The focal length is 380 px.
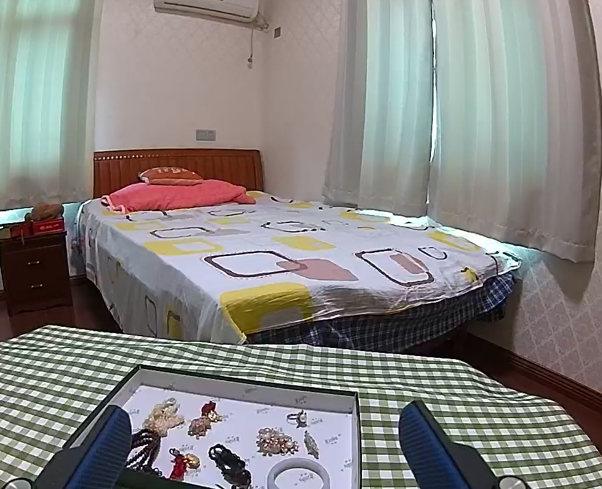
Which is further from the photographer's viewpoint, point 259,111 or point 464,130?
point 259,111

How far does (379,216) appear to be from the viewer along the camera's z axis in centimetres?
217.4

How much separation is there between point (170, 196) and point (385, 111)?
1.372 meters

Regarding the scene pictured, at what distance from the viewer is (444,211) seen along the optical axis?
1.835 metres

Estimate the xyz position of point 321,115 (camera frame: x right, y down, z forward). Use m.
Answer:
(0.160, -0.922, 2.614)

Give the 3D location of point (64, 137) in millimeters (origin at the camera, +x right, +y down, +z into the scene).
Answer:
(-1531, -788, 2122)

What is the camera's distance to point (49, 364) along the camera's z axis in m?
0.539

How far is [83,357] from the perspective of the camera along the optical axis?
22.72 inches

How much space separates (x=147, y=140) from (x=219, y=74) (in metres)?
0.821

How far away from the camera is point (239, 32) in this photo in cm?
287.3

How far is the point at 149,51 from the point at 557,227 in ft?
9.203

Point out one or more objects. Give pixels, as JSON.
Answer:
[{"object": "white bangle", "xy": [298, 481]}]

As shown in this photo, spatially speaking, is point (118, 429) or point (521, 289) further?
point (521, 289)

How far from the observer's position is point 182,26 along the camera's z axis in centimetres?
256.9

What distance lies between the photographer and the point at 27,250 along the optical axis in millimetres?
1835

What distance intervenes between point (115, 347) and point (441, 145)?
1731 mm

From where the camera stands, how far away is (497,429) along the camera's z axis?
46.3 centimetres

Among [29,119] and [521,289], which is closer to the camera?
[521,289]
